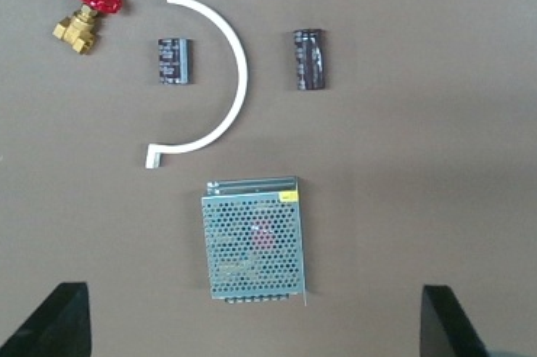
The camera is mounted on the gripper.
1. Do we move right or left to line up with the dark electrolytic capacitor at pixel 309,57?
I'd say right.
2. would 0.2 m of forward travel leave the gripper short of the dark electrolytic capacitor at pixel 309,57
Yes.
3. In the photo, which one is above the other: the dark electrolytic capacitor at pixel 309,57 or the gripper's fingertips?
The dark electrolytic capacitor at pixel 309,57 appears above the gripper's fingertips in the photo.
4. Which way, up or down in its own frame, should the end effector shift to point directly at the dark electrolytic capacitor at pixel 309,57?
Move up.
